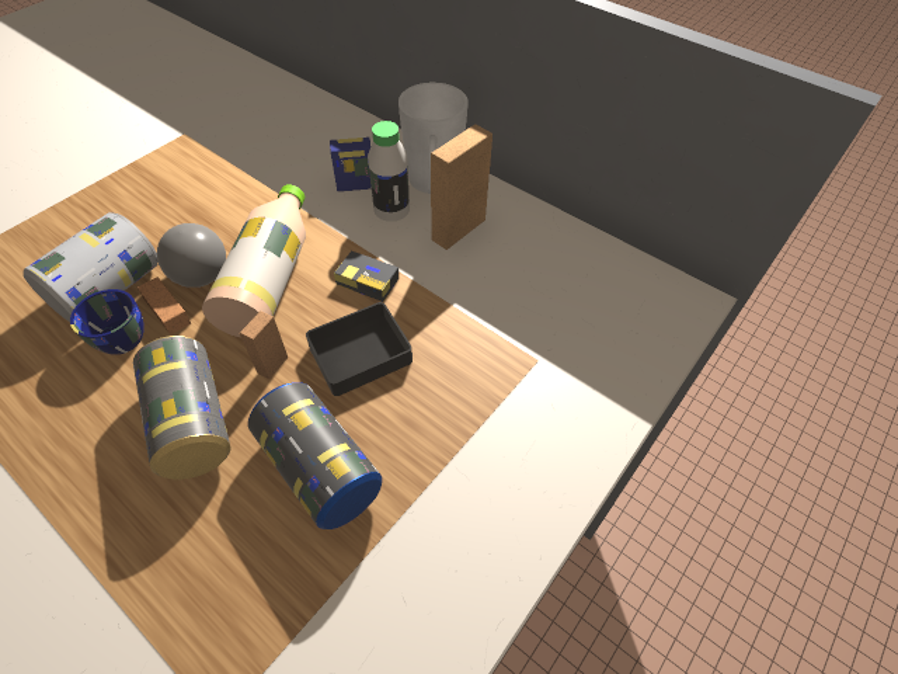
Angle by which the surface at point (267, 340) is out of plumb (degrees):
0
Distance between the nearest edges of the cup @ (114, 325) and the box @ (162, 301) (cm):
1.2
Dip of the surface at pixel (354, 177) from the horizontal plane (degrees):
90
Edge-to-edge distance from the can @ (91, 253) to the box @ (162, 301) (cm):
1.1
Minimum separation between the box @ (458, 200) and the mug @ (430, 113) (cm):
2.9
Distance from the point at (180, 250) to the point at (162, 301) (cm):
6.0
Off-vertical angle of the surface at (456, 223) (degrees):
0
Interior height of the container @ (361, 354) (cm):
2.2
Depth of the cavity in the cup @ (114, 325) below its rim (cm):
3.9
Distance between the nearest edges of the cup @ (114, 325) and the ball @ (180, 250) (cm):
4.3
